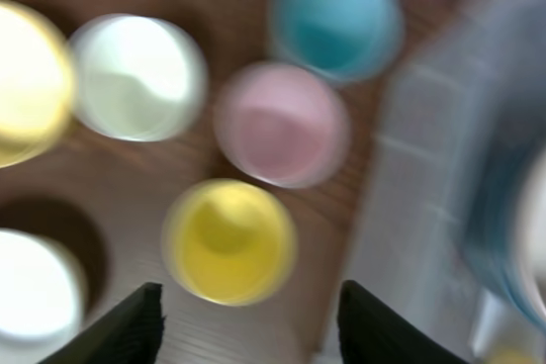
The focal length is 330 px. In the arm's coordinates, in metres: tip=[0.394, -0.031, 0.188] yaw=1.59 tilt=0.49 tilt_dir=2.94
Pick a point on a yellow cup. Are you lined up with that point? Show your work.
Yellow cup: at (231, 244)
Going straight down, the gripper lands at: (217, 232)
Offset right in the image ≈ 0.010 m
Offset up in the image ≈ -0.009 m
Image right, in the arm's axes = (cos(yaw), sin(yaw)) = (cos(1.59), sin(1.59)) = (-0.019, 1.000)
Image up, in the arm's axes = (-sin(yaw), cos(yaw)) = (-1.000, -0.019)
Move = offset right × image right + offset up × image up = 0.010 × (-0.019, 1.000) + (-0.009) × (-1.000, -0.019) = (0.009, 0.010) m
Target = tip + move = (0.394, -0.031) + (0.009, 0.010) = (0.403, -0.021) m
Distance to move = √(0.009² + 0.010²) = 0.013 m
Lined up (within 0.02 m)? 0.013 < 0.02, so yes
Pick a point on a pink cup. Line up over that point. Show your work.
Pink cup: at (282, 117)
Going straight down, the gripper lands at: (217, 232)
Offset right in the image ≈ 0.042 m
Offset up in the image ≈ 0.082 m
Image right, in the arm's axes = (cos(yaw), sin(yaw)) = (cos(1.59), sin(1.59)) = (-0.019, 1.000)
Image up, in the arm's axes = (-sin(yaw), cos(yaw)) = (-1.000, -0.019)
Move = offset right × image right + offset up × image up = 0.042 × (-0.019, 1.000) + 0.082 × (-1.000, -0.019) = (-0.083, 0.040) m
Target = tip + move = (0.394, -0.031) + (-0.083, 0.040) = (0.311, 0.009) m
Distance to move = √((-0.083)² + 0.040²) = 0.092 m
Lined up before the move (within 0.02 m)? 0.092 ≥ 0.02, so no
